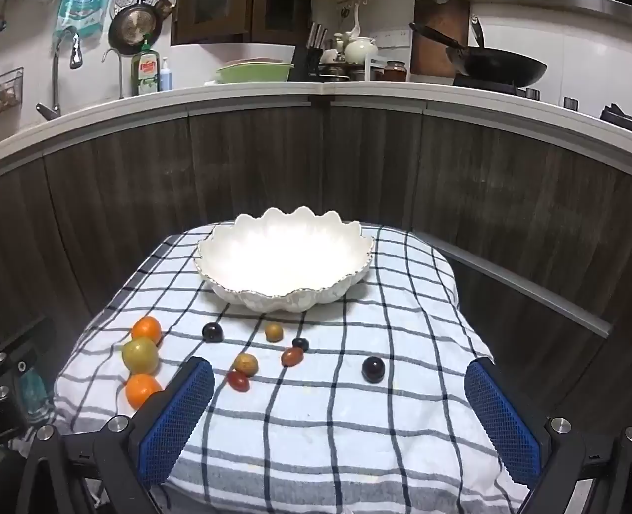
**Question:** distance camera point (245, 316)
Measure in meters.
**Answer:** 0.427

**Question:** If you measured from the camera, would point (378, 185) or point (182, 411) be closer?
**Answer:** point (182, 411)

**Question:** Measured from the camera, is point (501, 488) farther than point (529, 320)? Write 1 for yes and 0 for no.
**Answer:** 0

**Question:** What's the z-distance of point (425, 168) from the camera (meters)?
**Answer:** 0.705

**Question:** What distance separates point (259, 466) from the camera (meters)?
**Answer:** 0.229

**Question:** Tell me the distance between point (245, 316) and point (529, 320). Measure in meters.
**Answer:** 0.624

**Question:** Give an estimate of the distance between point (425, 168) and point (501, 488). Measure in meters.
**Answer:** 0.690

